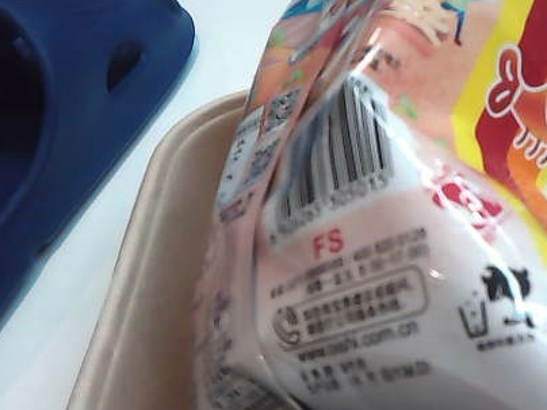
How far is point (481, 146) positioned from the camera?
0.12m

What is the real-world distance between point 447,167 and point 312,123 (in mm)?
30

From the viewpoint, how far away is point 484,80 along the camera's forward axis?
0.406 ft

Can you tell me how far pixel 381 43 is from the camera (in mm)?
112

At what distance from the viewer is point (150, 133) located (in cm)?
32.6

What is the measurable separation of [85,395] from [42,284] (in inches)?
4.57

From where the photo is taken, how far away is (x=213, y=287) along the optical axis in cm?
13.8

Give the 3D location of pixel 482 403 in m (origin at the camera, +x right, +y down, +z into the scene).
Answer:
(0.028, 0.027, 0.080)

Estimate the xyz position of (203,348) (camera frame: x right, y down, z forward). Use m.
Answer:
(-0.015, 0.032, 0.137)

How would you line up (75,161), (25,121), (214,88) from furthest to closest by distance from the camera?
(214,88), (25,121), (75,161)

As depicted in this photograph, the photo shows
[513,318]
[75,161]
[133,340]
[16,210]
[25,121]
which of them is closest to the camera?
[513,318]

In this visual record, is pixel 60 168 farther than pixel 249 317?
Yes

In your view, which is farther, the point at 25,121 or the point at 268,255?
the point at 25,121

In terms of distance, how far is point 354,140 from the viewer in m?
0.10

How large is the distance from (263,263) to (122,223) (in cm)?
17.3

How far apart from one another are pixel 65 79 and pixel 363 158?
0.657 ft

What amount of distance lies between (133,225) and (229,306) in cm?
8.1

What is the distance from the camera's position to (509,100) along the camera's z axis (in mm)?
128

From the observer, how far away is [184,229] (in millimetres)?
217

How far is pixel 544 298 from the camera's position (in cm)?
8.0

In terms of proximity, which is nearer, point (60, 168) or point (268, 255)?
point (268, 255)

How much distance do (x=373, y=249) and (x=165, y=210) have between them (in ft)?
0.41

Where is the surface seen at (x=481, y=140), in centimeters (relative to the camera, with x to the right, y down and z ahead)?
(4.2, -1.3, 12.3)
